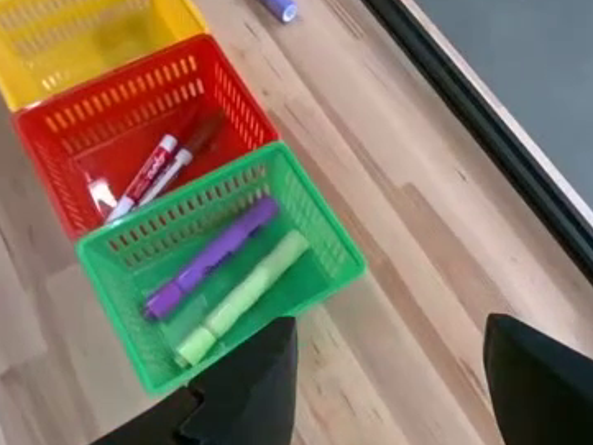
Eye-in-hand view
- How far am I from the green basket @ column 133, row 253, measured at the fingertips? A rough figure will do. Write numbers in words.
- Twelve inches.
- To center the gripper on the purple marker @ column 166, row 296, go left or right?
- Left.
- Is the red basket @ column 94, row 130 sitting left or right of the fingertips?
- Left.
- remaining TCP advance to the red basket @ column 94, row 130? A rough figure will do. Write numbers in words.
- Twelve inches.
